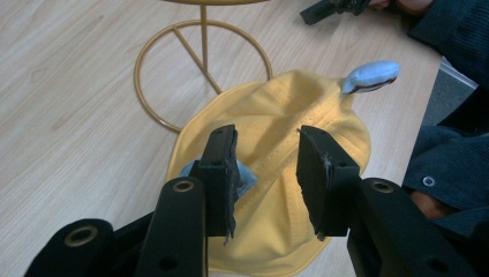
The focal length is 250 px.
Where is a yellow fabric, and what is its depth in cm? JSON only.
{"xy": [273, 246], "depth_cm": 17.5}
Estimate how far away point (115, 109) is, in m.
0.269
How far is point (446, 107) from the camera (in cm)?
112.1
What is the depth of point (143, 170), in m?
0.251
